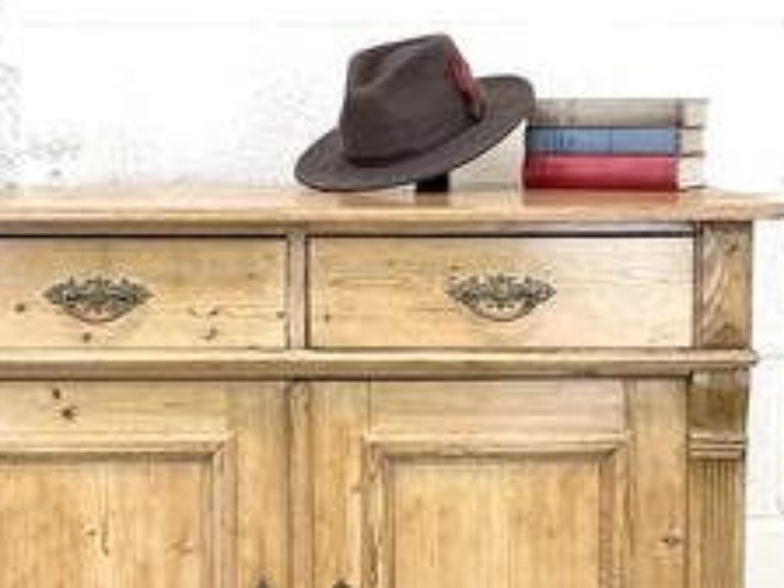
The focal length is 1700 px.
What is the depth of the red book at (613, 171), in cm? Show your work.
Edges: (523, 173), (703, 173)
True size ≈ 24.2 cm
Apparent size = 703 − 523 = 180 px
Depth = focal length × true size / apparent size = 1700 × 24.2 / 180 = 228.6 cm
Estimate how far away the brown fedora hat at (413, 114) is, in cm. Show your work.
Edges: (294, 177), (533, 88)
True size ≈ 33.9 cm
Apparent size = √((533 − 294)² + (177 − 88)²) = 255 px
Depth = focal length × true size / apparent size = 1700 × 33.9 / 255 = 226.0 cm
